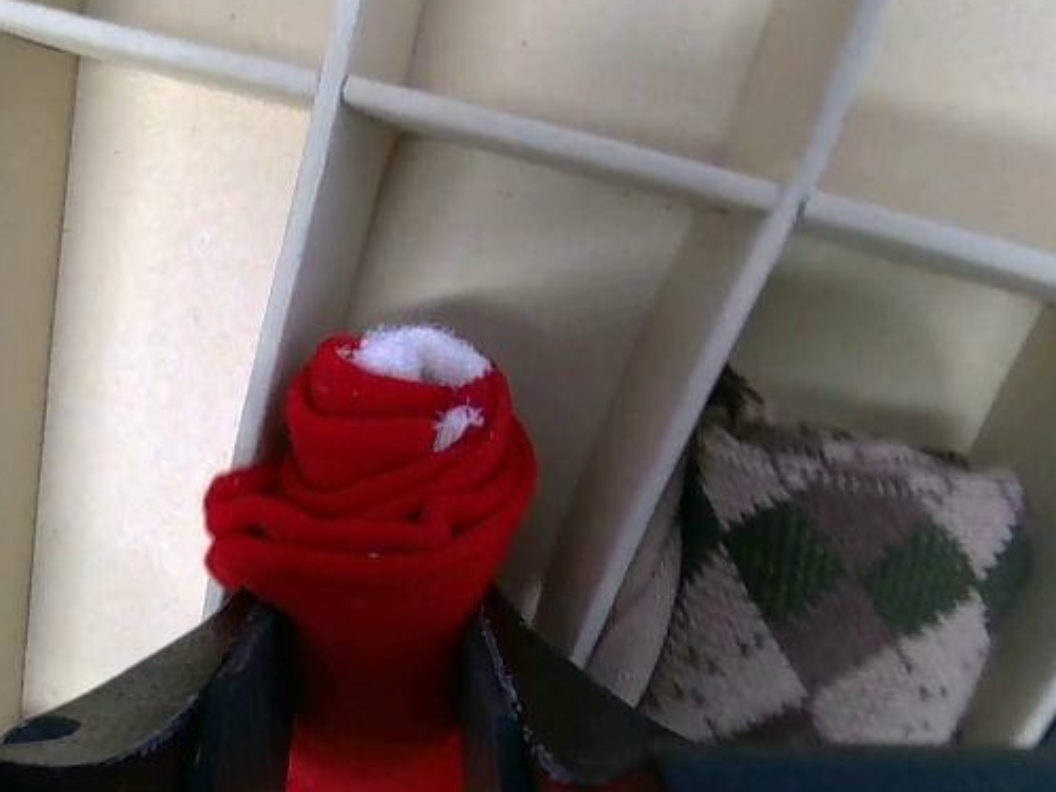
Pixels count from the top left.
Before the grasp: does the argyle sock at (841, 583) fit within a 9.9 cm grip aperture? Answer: Yes.
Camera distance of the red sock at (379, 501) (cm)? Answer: Approximately 11.6 cm.
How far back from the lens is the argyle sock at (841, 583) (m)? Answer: Approximately 0.106 m.
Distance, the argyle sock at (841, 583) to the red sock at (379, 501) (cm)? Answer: Approximately 6.2 cm.
